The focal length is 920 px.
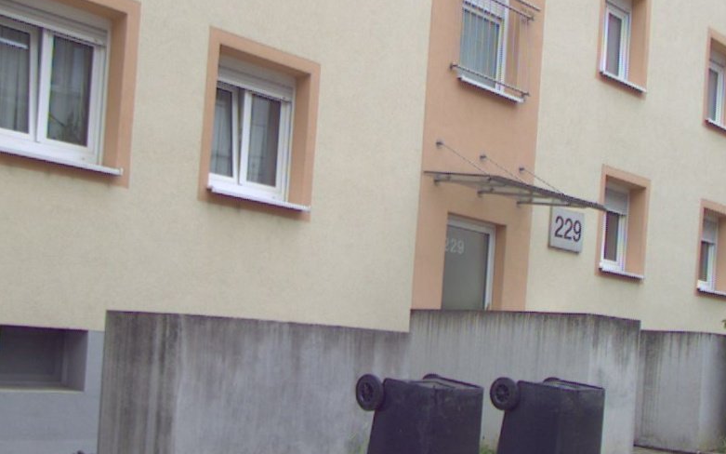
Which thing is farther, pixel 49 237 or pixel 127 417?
pixel 49 237

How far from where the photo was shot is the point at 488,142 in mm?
11275

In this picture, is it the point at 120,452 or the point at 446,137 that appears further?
the point at 446,137

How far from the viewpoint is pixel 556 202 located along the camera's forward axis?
12.2 metres

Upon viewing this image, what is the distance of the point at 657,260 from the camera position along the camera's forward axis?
46.6 ft

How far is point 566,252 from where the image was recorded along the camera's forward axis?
12.5m

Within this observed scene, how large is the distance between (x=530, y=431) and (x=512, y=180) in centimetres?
450

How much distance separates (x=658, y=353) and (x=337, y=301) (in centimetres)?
366

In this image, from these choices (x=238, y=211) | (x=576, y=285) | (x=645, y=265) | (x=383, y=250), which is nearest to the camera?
(x=238, y=211)

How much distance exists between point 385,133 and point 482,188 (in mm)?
1673

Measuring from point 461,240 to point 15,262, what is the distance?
6.15m

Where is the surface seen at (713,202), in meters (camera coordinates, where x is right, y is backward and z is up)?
(5.51, -15.42, 0.33)

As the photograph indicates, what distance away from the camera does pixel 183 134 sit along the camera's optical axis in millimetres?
8145

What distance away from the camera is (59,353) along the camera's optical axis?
7.47 meters

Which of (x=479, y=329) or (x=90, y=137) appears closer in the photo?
(x=90, y=137)

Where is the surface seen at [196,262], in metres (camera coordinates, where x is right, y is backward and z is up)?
(-1.50, -8.17, -0.30)

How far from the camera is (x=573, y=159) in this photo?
12.6 metres

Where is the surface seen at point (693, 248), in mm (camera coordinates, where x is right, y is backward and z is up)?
(5089, -14991, -358)

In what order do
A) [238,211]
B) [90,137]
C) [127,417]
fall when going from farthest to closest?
[238,211]
[90,137]
[127,417]

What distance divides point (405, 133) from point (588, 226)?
3827mm

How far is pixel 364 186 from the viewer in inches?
385

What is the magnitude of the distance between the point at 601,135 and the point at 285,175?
549 cm

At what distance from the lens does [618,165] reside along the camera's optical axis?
1340 centimetres
